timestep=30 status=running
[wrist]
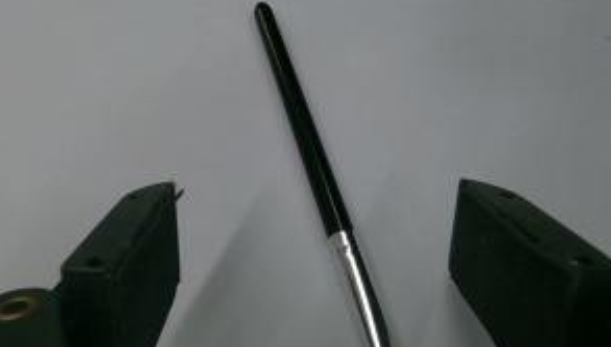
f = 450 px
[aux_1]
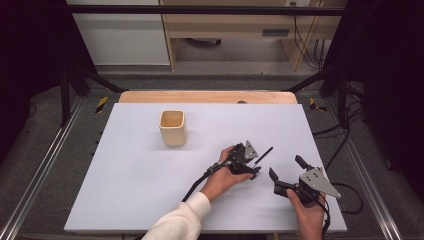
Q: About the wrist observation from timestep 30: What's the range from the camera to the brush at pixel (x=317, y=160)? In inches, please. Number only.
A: 5.3
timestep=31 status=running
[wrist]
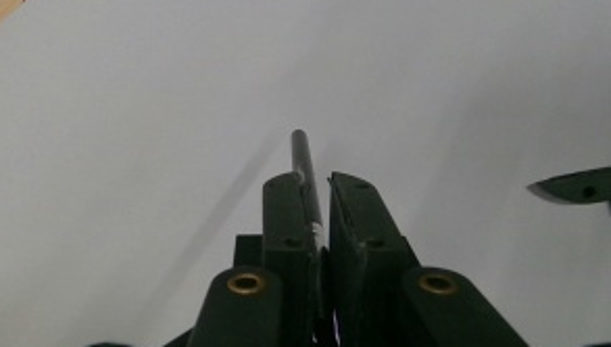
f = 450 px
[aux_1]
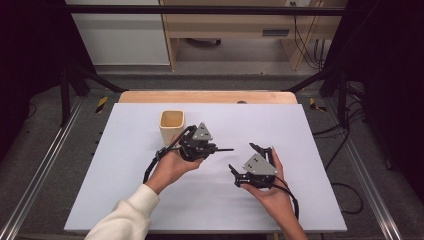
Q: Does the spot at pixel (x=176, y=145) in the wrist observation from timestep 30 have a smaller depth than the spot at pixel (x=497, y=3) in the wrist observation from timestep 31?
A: Yes
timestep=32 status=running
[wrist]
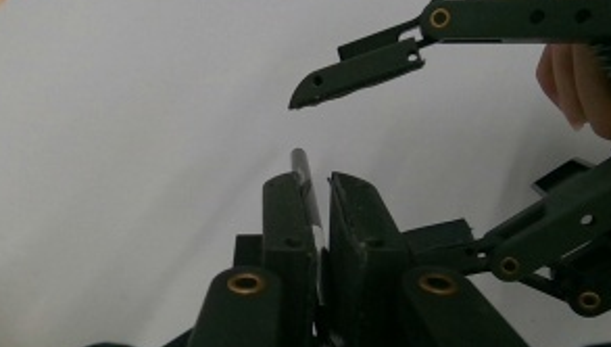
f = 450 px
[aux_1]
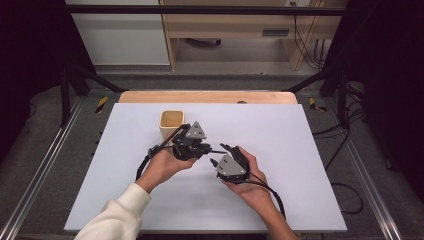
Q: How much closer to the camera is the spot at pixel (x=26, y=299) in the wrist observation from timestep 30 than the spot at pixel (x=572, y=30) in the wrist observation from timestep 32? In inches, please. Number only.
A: 2.2
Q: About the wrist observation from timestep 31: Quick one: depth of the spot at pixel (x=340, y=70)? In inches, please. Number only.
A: 10.8
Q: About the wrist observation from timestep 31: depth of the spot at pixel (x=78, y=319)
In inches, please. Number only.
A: 7.9
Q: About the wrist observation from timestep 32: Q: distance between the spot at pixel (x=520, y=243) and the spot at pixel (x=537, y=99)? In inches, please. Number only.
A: 6.4
